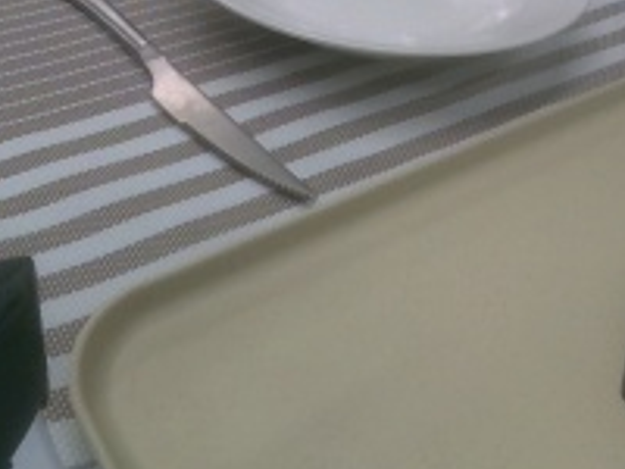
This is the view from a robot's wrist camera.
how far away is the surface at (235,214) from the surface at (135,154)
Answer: around 5.3 cm
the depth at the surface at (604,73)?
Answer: around 34.5 cm
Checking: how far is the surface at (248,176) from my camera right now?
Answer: around 26.7 cm
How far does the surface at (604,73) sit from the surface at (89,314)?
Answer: around 27.3 cm
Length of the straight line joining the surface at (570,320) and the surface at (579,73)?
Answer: around 16.4 cm
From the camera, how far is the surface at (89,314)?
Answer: around 21.3 cm
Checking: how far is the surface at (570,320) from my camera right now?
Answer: around 22.8 cm
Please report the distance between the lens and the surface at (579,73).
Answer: around 34.3 cm
